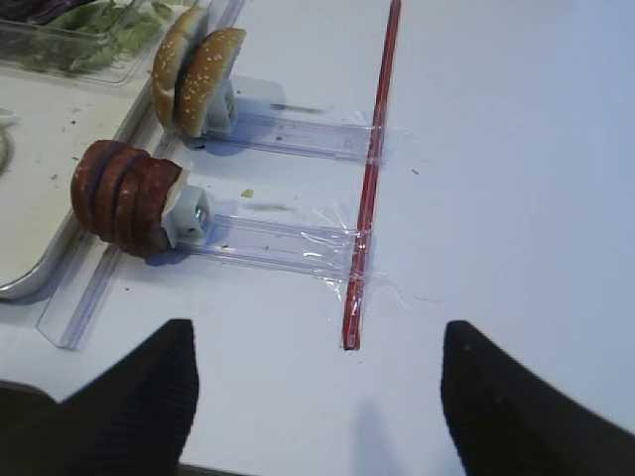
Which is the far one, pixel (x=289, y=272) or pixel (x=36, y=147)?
pixel (x=36, y=147)
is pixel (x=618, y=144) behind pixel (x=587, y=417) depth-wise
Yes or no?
Yes.
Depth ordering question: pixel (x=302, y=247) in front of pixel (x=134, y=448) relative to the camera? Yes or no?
No.
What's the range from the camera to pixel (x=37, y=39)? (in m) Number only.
0.419
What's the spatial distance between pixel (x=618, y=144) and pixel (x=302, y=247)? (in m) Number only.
0.285
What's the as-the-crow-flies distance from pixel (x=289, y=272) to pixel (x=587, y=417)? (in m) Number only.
0.259
